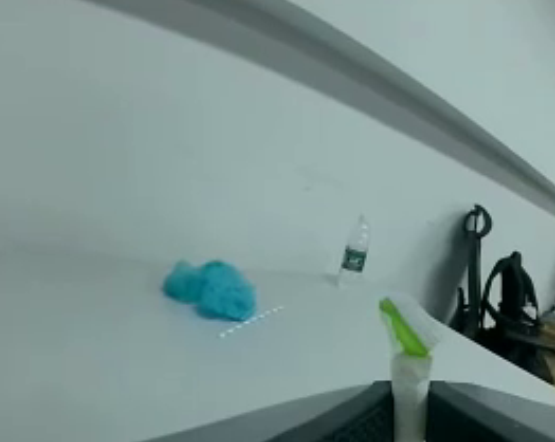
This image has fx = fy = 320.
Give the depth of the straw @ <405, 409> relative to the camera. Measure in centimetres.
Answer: About 8.8 centimetres
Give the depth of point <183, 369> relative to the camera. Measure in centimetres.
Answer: About 44.0 centimetres
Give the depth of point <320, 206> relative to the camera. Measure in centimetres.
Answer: About 111.4 centimetres
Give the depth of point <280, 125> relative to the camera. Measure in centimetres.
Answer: About 100.2 centimetres
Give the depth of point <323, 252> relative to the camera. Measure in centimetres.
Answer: About 115.8 centimetres
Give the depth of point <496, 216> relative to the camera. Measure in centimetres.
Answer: About 157.3 centimetres
